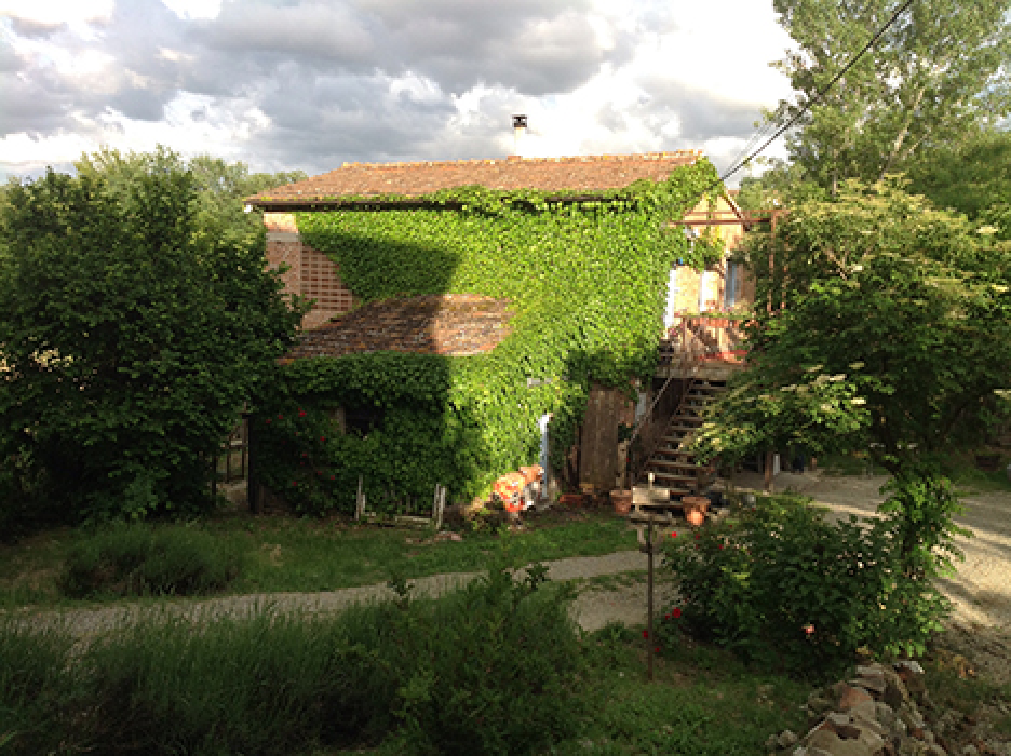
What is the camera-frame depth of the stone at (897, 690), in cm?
566.0
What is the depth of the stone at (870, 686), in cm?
546.1
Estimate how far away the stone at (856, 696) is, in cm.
519.9
